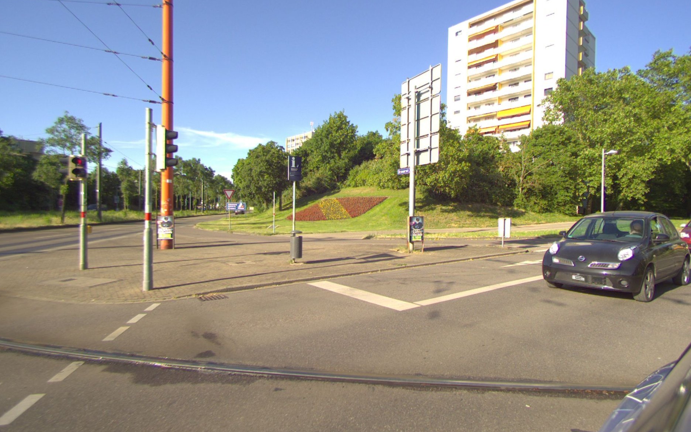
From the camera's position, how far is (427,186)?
37936 mm

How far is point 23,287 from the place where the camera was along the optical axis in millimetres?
7437

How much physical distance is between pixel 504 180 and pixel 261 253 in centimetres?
3411

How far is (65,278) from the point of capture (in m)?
8.32

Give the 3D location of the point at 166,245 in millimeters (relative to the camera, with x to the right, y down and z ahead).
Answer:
(-6970, 1118, 14214)

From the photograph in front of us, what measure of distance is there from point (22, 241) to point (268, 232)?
12041mm

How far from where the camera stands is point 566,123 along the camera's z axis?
44363 millimetres

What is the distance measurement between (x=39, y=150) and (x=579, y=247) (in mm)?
32341

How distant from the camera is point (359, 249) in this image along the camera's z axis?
13.2 meters

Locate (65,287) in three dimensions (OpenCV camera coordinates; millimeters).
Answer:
(-5736, 1407, 7475)

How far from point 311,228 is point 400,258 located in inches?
712

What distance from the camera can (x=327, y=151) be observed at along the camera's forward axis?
47957 millimetres

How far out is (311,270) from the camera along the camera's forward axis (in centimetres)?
897

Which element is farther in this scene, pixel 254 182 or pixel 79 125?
pixel 254 182

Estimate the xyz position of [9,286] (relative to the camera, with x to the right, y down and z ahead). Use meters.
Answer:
(-6.96, 1.41, 7.55)

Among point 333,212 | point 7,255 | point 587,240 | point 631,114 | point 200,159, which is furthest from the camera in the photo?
point 200,159

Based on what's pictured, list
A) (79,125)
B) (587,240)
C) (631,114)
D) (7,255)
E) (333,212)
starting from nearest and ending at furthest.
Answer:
(587,240)
(7,255)
(79,125)
(333,212)
(631,114)

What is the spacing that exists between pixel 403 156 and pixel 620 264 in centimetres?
890

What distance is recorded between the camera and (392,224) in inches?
1239

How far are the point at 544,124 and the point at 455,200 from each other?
20.9 metres

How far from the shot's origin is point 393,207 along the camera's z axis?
1424 inches

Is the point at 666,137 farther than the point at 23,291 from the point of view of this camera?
Yes

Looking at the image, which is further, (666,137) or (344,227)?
(666,137)
